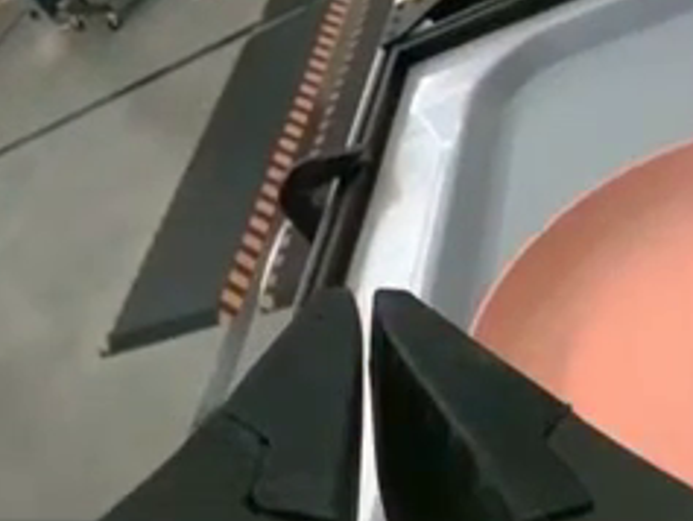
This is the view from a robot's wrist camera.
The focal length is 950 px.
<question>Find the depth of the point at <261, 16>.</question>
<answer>Approx. 364.7 centimetres</answer>
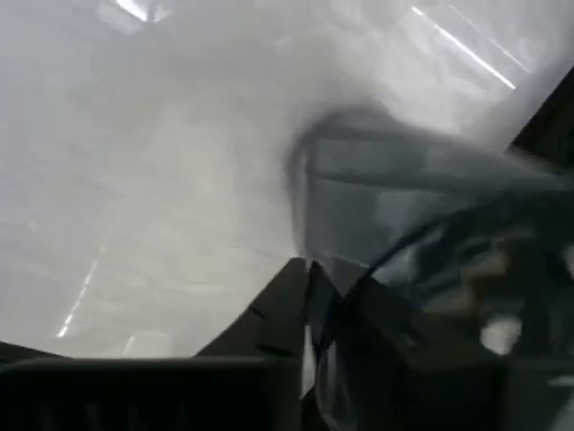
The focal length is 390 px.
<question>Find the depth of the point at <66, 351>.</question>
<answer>Approx. 24.0 centimetres</answer>
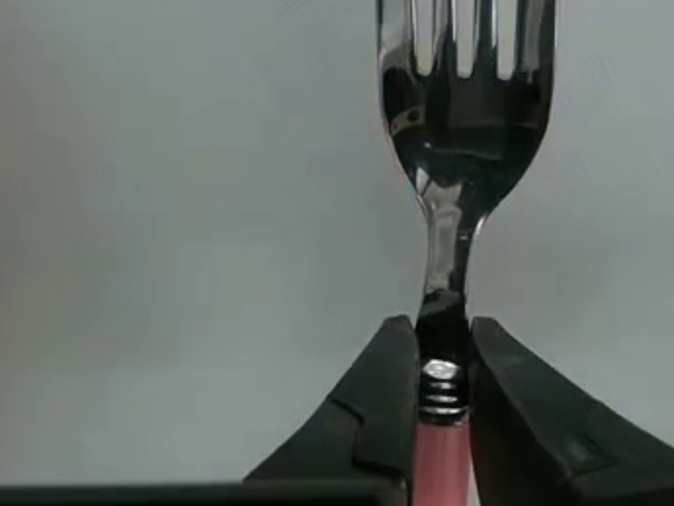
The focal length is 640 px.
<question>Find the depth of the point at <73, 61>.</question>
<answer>Approx. 13.4 centimetres</answer>
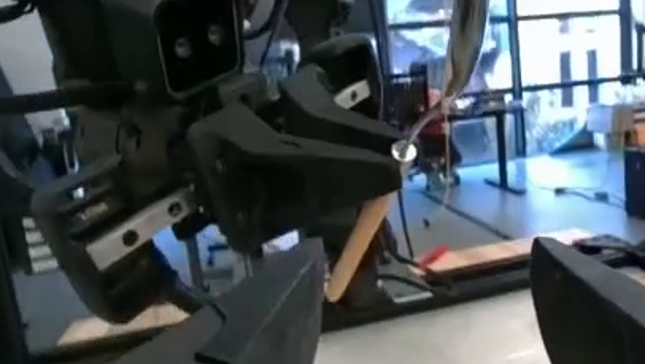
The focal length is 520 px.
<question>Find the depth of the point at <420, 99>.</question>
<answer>Approx. 362.7 centimetres</answer>
